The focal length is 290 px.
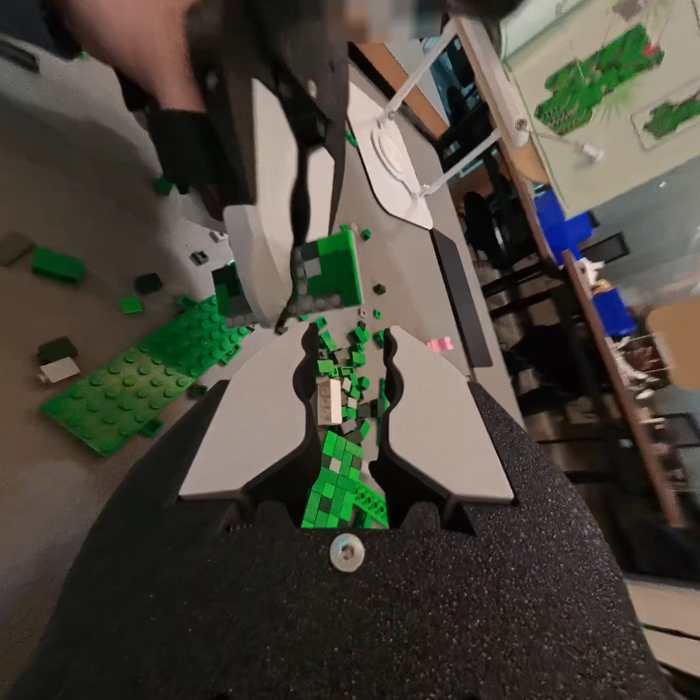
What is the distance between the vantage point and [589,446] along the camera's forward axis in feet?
10.792

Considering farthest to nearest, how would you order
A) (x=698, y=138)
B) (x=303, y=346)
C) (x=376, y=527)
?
(x=698, y=138) > (x=376, y=527) > (x=303, y=346)

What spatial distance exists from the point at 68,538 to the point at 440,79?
3.641 meters

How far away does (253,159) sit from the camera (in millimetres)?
106

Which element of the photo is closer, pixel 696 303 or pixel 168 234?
pixel 168 234

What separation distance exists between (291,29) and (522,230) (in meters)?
1.809

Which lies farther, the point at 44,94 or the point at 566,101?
the point at 566,101

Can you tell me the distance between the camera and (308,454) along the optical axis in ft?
0.233

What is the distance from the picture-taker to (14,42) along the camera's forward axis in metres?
0.154

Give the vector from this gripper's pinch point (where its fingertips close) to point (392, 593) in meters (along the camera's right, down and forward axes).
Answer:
(0.006, 0.047, -0.098)

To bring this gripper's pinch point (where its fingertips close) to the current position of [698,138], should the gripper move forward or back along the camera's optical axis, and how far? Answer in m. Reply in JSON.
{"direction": "forward", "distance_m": 0.154}

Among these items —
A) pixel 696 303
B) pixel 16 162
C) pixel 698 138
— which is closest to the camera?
pixel 16 162

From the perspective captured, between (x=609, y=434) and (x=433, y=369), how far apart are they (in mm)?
1683

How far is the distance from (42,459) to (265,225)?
12.9cm

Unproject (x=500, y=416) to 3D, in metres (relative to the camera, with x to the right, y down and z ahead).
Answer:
(0.041, 0.018, 0.081)

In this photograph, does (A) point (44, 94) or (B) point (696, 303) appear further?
(B) point (696, 303)

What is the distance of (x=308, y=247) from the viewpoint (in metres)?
0.135

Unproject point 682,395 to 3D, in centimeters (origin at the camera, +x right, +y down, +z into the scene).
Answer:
(295.0, 40.6, 260.7)

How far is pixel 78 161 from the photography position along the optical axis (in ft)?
0.518

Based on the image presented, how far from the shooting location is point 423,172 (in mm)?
573

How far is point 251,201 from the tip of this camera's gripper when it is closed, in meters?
0.068

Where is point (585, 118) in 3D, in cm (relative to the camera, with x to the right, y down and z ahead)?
(25.9, -25.4, 32.2)

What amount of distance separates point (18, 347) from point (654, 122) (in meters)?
0.544

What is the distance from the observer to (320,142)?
0.487ft

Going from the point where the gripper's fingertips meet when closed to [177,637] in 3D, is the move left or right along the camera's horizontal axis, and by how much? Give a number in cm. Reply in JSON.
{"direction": "left", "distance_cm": 2.4}

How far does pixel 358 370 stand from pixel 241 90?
20.6 cm

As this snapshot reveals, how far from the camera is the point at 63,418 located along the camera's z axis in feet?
0.395
